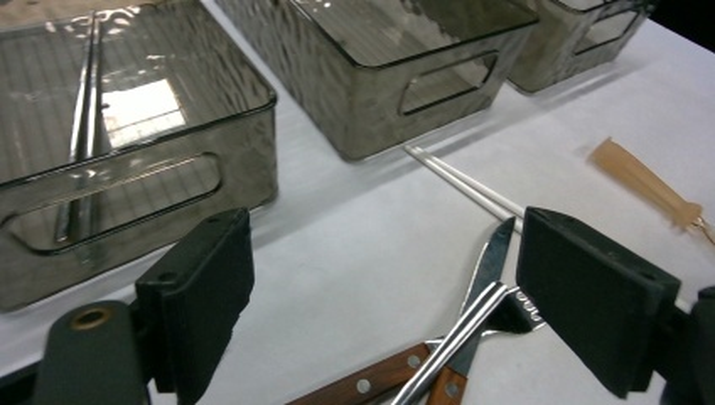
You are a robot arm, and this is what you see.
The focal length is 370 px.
### Looking at this photo, what's the depth of the wooden-handled knife at (371,383)? (in mm) Just the number.
167

### Find the distance between the wooden-handled knife at (371,383) and pixel (274,313). (in mm) Just the number.
60

### the depth at pixel (274,313)? (in mm) Just the number.
189

### How far is pixel (520,336) from where the picture was taken? (in mm) Just the number.
197

### Between pixel (520,336) and pixel (442,186), what's the distance? (in mm) Just the number.
105

### Please report the distance between the lens and pixel (403,232). (in mm) Just the number.
228

### How far does the camera sit from pixel (321,130)? (in mm) Just the number.
266

### Is pixel (442,186) at less than 130 millimetres from the camera? True or false?
false

